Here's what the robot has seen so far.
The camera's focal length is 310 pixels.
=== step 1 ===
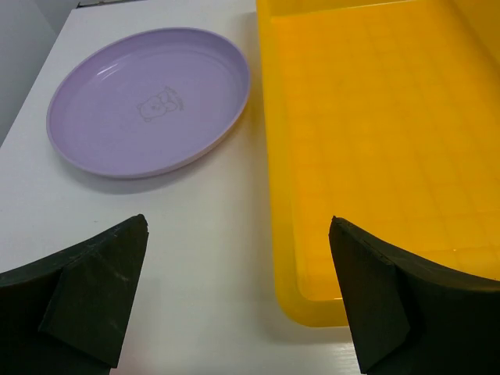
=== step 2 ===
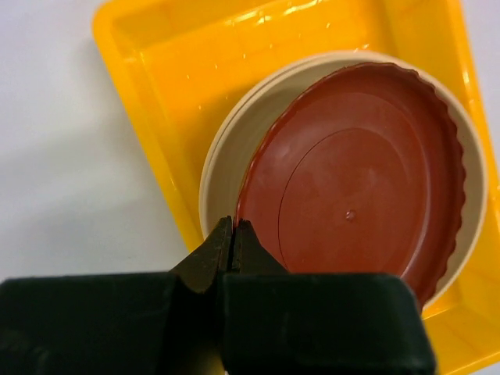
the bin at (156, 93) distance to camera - 0.257 m
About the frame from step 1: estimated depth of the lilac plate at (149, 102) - 0.326 m
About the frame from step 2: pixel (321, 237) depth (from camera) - 0.164 m
